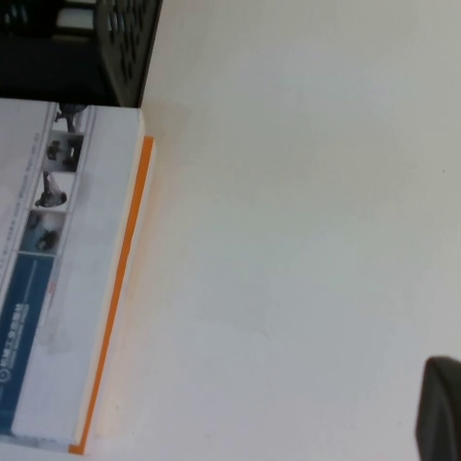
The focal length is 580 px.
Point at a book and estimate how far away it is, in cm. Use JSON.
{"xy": [38, 184], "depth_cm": 33.5}
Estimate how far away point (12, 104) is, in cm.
35.2
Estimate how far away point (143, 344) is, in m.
0.352
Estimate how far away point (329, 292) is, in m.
0.362
